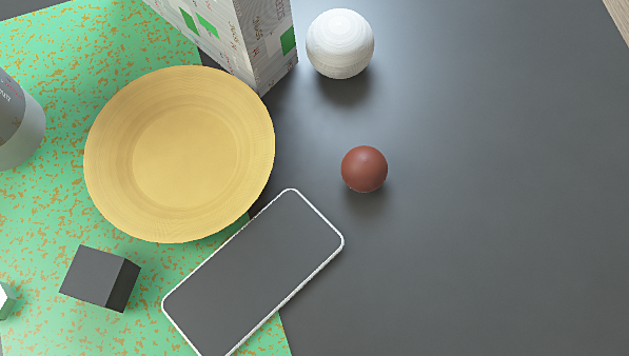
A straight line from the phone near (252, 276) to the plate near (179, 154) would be 14 centimetres long.
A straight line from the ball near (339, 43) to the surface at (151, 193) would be 22 centimetres long.
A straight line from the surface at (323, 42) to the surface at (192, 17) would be 13 centimetres long.
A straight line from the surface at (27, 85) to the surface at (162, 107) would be 15 centimetres long.
